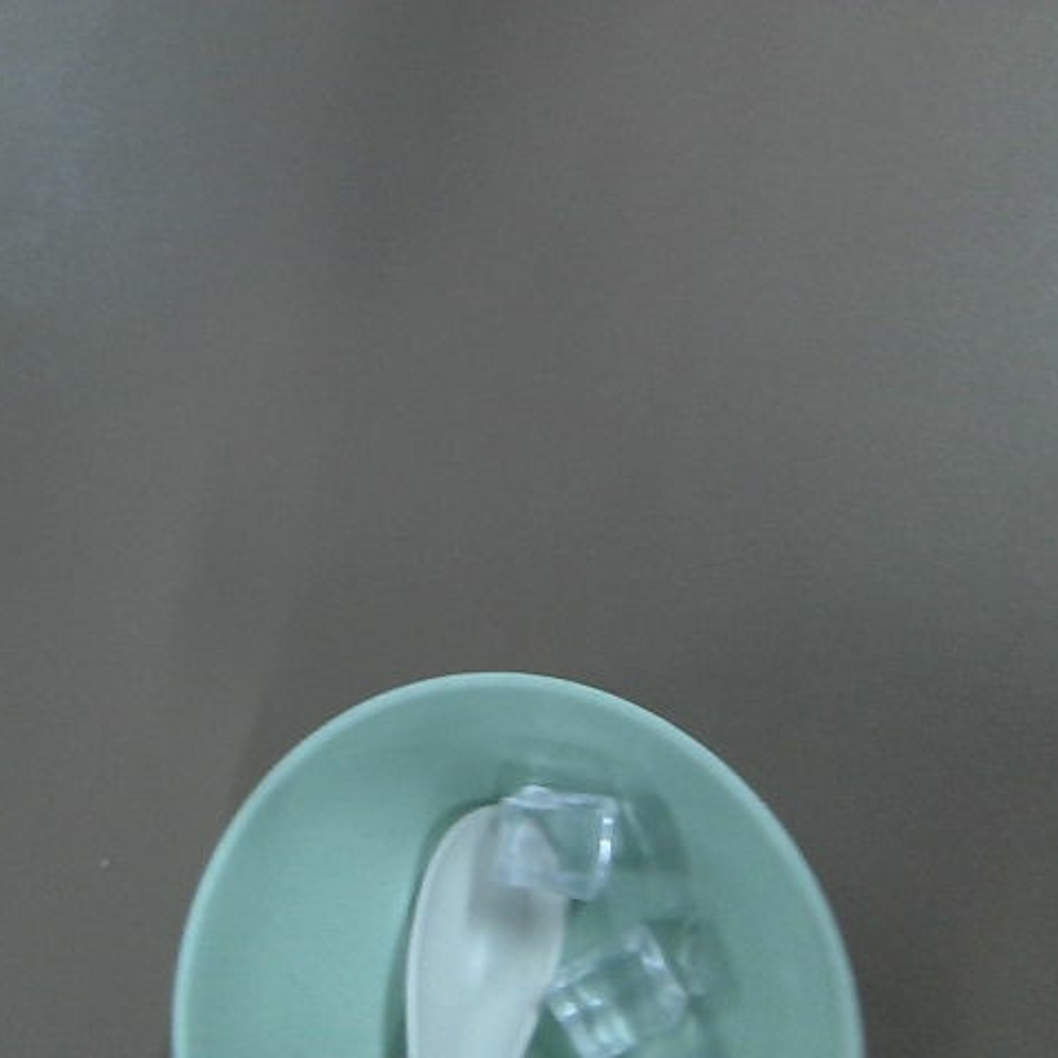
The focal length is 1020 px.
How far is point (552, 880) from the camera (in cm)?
24.1
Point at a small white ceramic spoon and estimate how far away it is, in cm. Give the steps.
Pixel: (486, 937)
Edges: (412, 924), (559, 954)
Size in pixels = √((559 - 412)² + (954 - 924)²) = 150 px
Actual size ≈ 3.6 cm
Depth = focal length · actual size / size in pixels = 1020 · 3.6 / 150 = 24.5 cm
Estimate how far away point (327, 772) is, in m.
0.227
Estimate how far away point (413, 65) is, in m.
0.328
